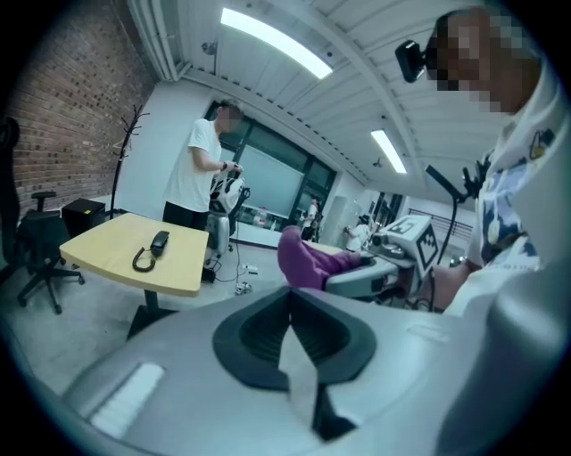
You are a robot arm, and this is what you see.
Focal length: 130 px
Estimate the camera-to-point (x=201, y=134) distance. around 0.71 m
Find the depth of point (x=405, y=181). around 2.71 m
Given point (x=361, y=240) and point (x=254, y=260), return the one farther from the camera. point (x=361, y=240)
